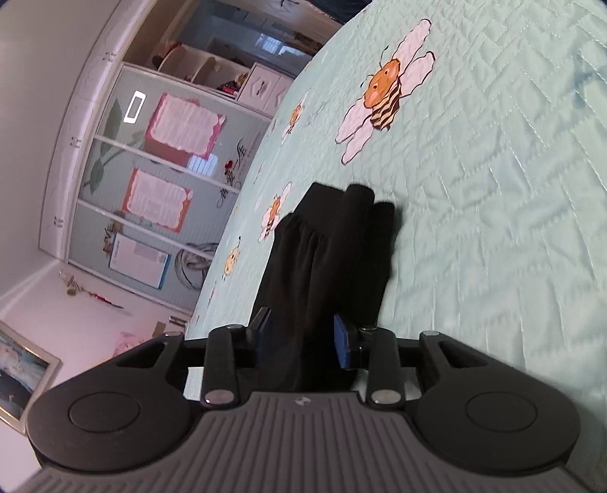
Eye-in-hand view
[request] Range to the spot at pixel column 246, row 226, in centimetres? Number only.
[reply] 84.9
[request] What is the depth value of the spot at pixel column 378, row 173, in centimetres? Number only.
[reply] 22.4
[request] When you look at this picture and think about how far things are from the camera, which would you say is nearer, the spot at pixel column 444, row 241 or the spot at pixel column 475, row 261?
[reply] spot at pixel column 475, row 261
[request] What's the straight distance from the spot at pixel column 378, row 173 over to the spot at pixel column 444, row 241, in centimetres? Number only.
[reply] 10.8
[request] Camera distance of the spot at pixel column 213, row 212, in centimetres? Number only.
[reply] 253.2
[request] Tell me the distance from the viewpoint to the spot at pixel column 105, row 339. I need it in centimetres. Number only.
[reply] 188.8
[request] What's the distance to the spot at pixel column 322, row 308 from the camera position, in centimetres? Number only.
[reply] 14.0
